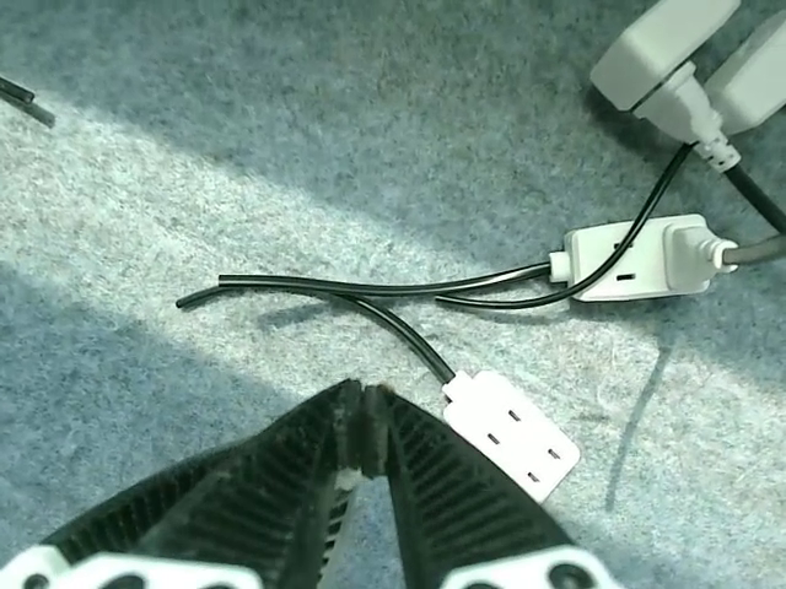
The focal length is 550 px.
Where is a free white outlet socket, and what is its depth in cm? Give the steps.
Position in the image: (510, 438)
Opposite edges: (454, 379), (564, 477)
Apparent size = sqrt((564 - 454)^2 + (477 - 379)^2) = 147 px
Physical size ≈ 5.9 cm
Depth = focal length * physical size / apparent size = 550 * 5.9 / 147 = 22.1 cm
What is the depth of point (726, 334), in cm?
20.9
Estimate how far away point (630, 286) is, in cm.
18.9
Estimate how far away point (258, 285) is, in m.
0.208
